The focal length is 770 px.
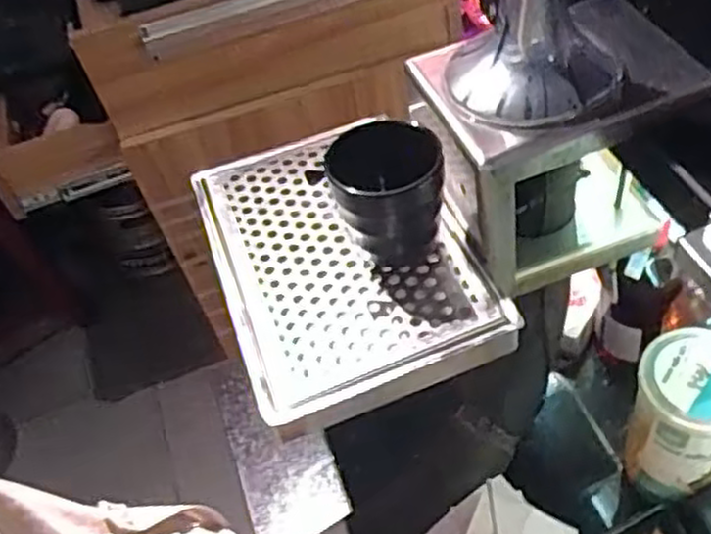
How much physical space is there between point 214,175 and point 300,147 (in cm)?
6.9

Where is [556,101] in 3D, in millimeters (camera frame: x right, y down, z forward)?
(125, -103, 465)

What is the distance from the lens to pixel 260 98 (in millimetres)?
1174

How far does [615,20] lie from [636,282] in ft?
0.783

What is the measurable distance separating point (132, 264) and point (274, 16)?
797mm

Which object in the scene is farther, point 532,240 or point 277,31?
point 277,31

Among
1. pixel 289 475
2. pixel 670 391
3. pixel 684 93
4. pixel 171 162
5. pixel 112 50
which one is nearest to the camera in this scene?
pixel 684 93

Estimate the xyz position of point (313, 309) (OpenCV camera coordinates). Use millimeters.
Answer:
(-27, 28, 521)

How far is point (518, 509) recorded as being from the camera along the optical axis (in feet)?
1.966

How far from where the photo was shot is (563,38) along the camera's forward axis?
17.86 inches

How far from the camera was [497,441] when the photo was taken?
2.082 ft

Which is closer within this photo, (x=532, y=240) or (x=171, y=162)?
(x=532, y=240)

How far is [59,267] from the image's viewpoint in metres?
1.704

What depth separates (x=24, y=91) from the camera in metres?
1.293

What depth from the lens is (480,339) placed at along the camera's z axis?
48.4cm

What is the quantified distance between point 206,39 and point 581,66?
74.8cm

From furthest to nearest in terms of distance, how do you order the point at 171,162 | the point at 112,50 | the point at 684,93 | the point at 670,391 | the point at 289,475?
the point at 171,162 → the point at 112,50 → the point at 289,475 → the point at 670,391 → the point at 684,93

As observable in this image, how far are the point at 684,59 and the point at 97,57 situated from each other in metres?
0.838

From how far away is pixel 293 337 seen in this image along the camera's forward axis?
505 millimetres

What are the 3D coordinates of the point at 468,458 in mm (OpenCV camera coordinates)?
(96, 161, 640)

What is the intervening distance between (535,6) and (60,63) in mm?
1002

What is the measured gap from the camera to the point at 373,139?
0.492 m

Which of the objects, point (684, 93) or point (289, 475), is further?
point (289, 475)
